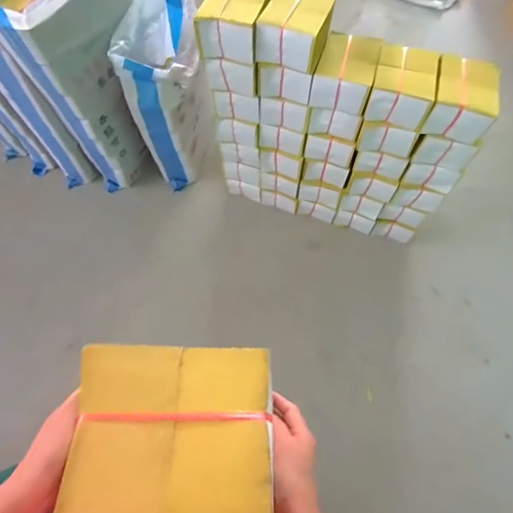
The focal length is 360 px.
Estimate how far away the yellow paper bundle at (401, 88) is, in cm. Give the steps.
Edge pixels: (411, 48), (395, 127)
True span ~ 22.9 cm
Apparent span = sqrt((411 - 395)**2 + (127 - 48)**2) = 81 px
Depth = focal length * true span / apparent span = 360 * 22.9 / 81 = 101.8 cm
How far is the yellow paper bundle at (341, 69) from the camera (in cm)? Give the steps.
Edge pixels: (353, 36), (335, 110)
True span ~ 22.8 cm
Apparent span = sqrt((353 - 335)**2 + (110 - 36)**2) = 76 px
Depth = focal length * true span / apparent span = 360 * 22.8 / 76 = 108.0 cm
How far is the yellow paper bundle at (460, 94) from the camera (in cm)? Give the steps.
Edge pixels: (477, 59), (455, 141)
True span ~ 23.4 cm
Apparent span = sqrt((477 - 455)**2 + (141 - 59)**2) = 85 px
Depth = focal length * true span / apparent span = 360 * 23.4 / 85 = 99.1 cm
